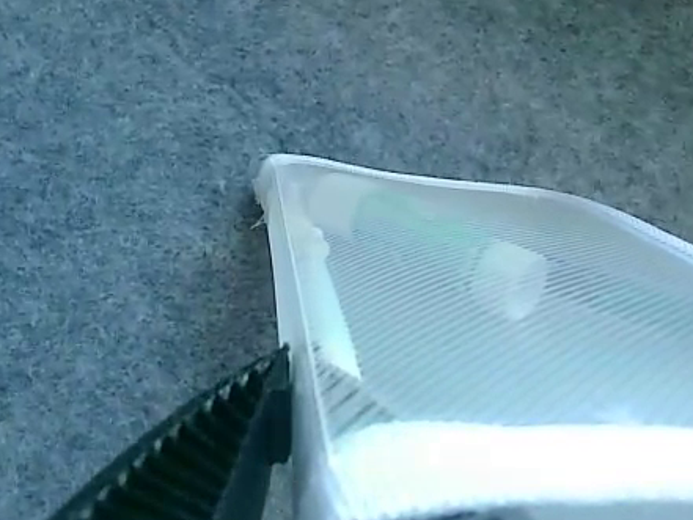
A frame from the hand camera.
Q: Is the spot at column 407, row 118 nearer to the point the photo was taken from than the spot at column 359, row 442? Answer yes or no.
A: no
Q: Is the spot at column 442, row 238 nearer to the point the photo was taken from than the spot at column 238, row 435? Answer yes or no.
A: no
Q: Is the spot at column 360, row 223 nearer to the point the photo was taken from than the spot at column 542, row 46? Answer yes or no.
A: yes
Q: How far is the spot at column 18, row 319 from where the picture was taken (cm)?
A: 25.2
